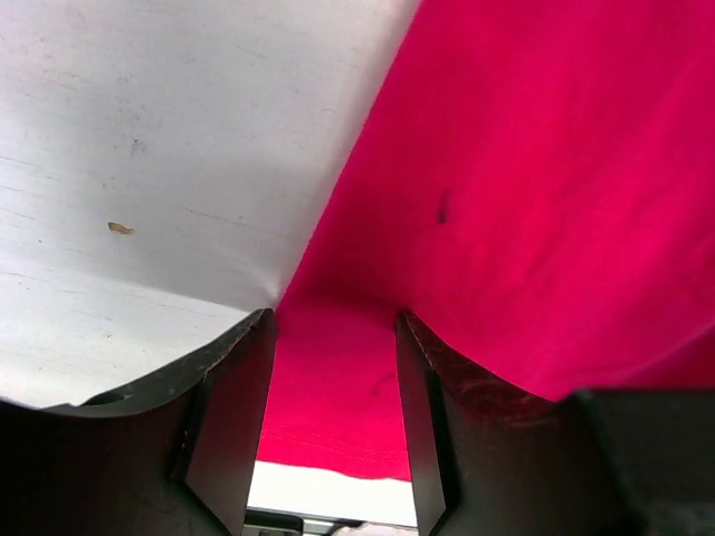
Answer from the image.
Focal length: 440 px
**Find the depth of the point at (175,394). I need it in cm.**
7.7cm

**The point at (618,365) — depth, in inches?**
6.4in

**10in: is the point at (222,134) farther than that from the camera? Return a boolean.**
False

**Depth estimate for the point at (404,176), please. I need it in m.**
0.112m

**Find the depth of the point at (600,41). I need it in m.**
0.091m

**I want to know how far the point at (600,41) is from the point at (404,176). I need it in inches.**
2.0in

